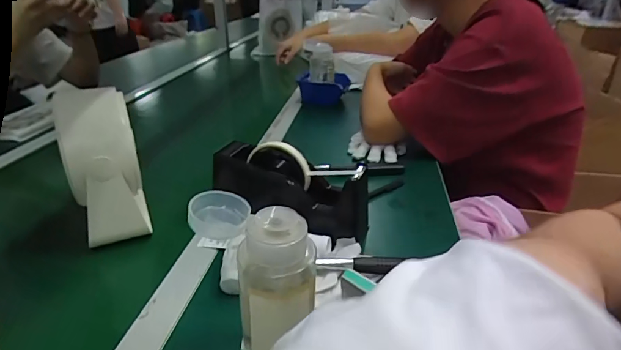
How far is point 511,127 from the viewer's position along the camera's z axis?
70.8 centimetres

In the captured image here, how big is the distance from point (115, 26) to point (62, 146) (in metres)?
2.037

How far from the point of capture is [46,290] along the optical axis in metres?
0.468

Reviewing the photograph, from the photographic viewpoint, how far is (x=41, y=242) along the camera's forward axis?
46.3 cm

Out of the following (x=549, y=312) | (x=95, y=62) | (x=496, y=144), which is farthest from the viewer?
(x=95, y=62)

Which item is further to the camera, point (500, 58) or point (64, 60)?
point (64, 60)

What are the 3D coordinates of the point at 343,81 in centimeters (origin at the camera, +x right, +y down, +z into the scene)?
(8.2, -23.0, 98.7)

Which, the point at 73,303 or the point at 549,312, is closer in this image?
the point at 549,312

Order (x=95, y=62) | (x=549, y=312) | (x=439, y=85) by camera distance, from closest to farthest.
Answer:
1. (x=549, y=312)
2. (x=439, y=85)
3. (x=95, y=62)

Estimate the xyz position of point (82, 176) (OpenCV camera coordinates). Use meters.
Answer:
(-0.253, 0.002, 0.443)

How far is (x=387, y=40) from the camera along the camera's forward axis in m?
1.140

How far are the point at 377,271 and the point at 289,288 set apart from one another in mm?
168

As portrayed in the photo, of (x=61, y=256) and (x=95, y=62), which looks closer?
(x=61, y=256)

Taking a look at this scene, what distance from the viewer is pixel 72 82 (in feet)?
3.304

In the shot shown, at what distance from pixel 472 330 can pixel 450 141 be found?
2.064ft

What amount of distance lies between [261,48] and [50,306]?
111.7cm

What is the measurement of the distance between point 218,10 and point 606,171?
1496mm

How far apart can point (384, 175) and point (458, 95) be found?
0.174 metres

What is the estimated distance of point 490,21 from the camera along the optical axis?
2.130 feet

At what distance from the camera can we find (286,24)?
1.367 metres

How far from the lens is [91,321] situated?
1.616 feet

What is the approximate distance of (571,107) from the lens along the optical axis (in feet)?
2.358

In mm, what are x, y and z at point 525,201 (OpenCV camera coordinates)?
(427, 53, 794)
